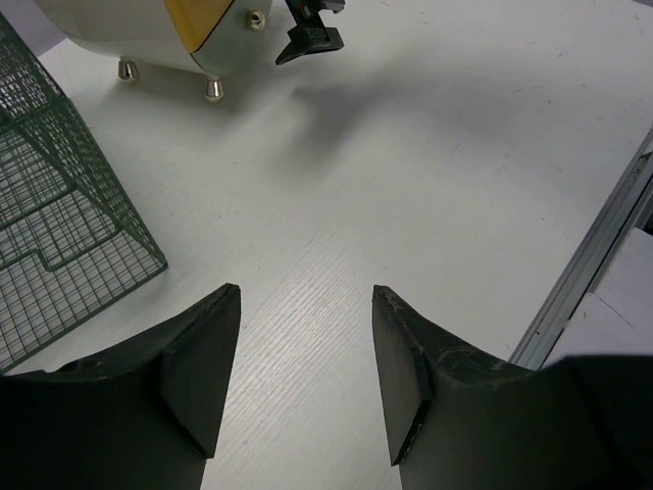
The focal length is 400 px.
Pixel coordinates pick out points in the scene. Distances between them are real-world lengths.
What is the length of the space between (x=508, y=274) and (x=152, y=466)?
1.209 feet

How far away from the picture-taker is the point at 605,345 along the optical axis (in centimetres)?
34.1

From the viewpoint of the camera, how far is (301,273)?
0.390 metres

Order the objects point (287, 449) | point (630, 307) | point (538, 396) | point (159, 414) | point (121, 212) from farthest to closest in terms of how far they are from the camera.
point (121, 212), point (630, 307), point (287, 449), point (159, 414), point (538, 396)

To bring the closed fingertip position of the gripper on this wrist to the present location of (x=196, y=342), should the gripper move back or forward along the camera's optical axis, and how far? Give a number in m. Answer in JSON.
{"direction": "back", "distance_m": 0.053}

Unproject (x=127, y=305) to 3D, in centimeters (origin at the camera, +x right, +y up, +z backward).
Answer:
(-18.6, -5.5, -38.6)

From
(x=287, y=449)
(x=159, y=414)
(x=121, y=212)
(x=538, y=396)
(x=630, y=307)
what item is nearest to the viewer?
(x=538, y=396)

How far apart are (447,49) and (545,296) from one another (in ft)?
1.098

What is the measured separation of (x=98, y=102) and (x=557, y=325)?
1.886ft

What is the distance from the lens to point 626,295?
0.358m

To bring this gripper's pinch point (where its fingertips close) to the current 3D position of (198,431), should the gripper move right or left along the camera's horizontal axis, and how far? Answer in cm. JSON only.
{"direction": "left", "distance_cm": 2.4}

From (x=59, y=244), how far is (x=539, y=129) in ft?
1.765

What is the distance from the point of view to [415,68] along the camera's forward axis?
1.634 feet

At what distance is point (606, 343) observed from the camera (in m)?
0.342

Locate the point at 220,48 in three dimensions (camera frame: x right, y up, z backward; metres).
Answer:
(-0.103, 0.210, -0.417)

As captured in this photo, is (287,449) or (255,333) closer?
(287,449)

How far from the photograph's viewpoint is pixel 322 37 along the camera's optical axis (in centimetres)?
36.8

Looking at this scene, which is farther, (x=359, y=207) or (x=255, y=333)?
(x=359, y=207)

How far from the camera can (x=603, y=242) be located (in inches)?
15.14

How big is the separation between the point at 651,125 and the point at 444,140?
0.229m

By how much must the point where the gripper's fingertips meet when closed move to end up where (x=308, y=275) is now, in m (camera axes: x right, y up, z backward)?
(-0.004, -0.009, -0.239)

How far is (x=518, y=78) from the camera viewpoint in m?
0.482

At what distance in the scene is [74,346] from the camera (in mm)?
372

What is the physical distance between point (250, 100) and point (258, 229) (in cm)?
18.1

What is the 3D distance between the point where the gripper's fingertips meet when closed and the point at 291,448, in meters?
0.228

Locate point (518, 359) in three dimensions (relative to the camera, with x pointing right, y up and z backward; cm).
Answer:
(17.3, -9.6, -34.3)

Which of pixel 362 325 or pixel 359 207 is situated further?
pixel 359 207
